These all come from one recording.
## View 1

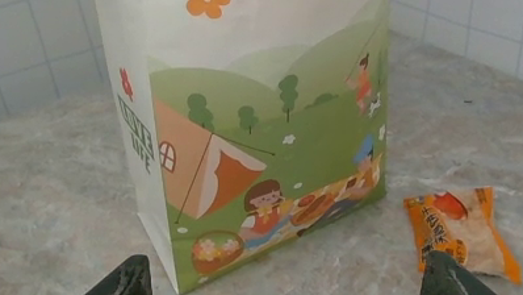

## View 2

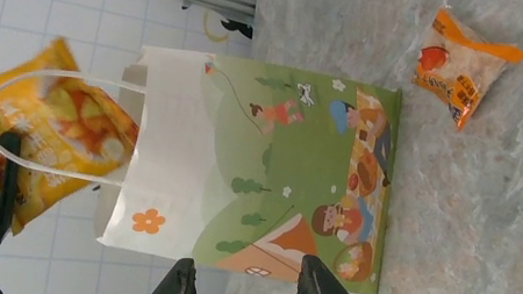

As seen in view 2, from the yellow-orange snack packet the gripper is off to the left.
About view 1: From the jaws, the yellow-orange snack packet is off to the right as seen in the photo.
